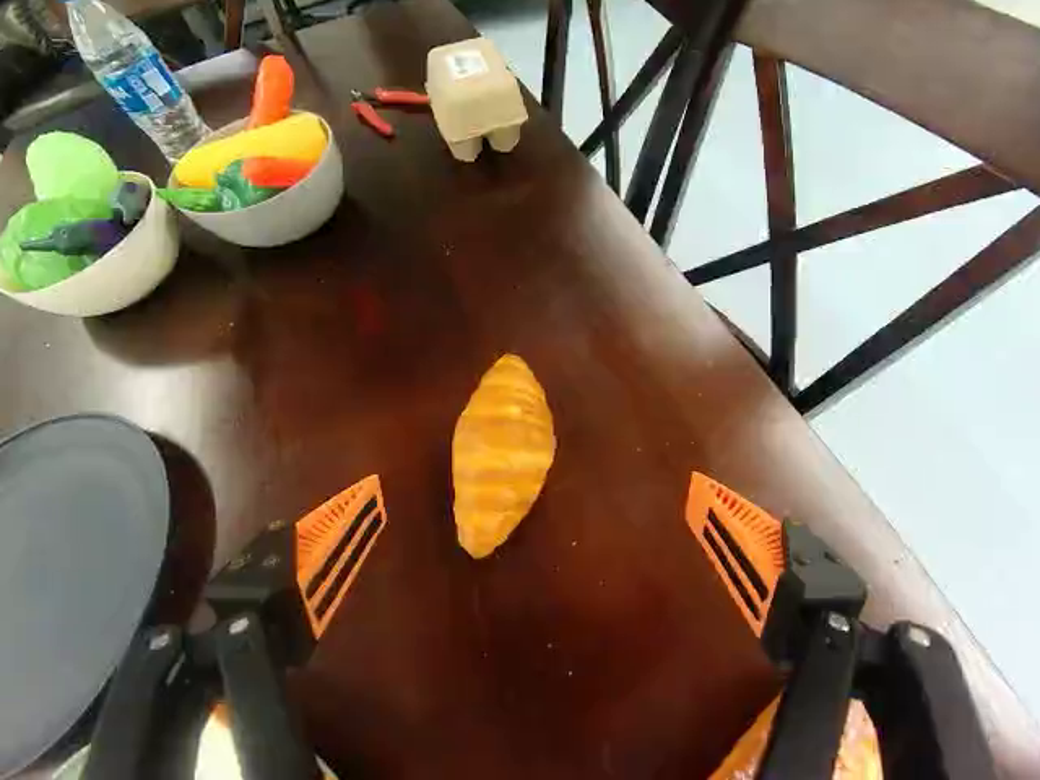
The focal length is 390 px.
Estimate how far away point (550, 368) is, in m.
0.315
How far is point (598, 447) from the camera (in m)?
0.282
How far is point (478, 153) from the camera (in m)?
0.447
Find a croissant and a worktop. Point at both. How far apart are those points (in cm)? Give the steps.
Croissant: at (506, 455), depth ≈ 24.1 cm
Worktop: at (407, 309), depth ≈ 35.5 cm
Difference across the image ≈ 15.5 cm
Depth difference = 35.5 - 24.1 = 11.4 cm
Total distance = √(difference across the image² + depth difference²) = √(15.5² + 11.4²) = 19.2 cm
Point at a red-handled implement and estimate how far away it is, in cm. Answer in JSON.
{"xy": [390, 101], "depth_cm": 51.3}
